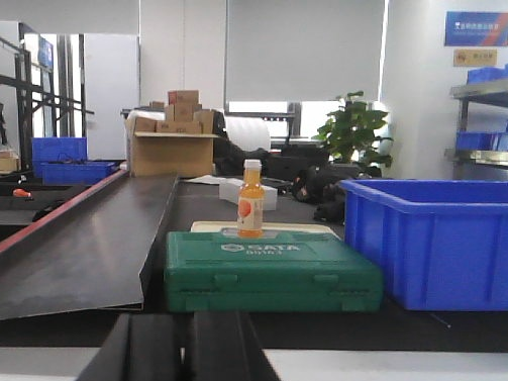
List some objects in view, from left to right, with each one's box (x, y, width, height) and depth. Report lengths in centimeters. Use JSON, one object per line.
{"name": "cardboard box", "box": [127, 120, 88, 57], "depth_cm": 273.6}
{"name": "cardboard box", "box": [132, 116, 25, 16], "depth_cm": 275.5}
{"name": "cardboard box", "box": [156, 121, 46, 13], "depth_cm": 275.4}
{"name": "green plastic toolbox", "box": [165, 231, 219, 81], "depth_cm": 77.1}
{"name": "cardboard box", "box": [165, 103, 36, 18], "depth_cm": 276.8}
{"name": "orange juice bottle", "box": [237, 159, 28, 78], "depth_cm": 122.4}

